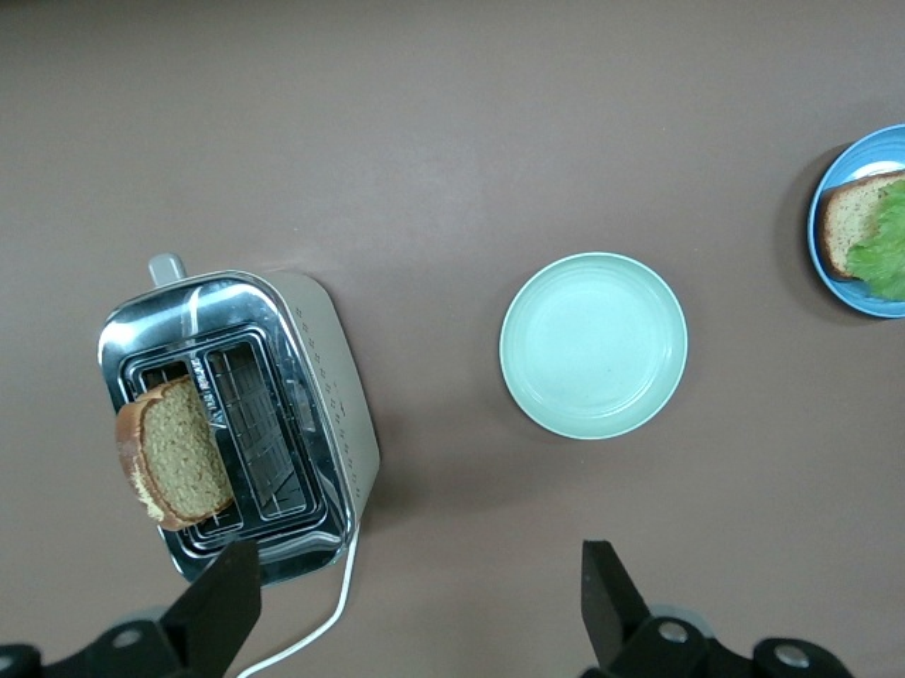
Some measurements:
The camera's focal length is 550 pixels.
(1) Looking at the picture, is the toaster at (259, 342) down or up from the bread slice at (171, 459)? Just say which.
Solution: up
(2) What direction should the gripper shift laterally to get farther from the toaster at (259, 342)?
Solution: right
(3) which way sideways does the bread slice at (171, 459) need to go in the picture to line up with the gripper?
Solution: right
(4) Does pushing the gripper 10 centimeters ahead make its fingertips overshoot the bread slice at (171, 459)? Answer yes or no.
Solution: no
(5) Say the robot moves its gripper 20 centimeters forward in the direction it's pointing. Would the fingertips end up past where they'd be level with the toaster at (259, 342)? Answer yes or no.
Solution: no
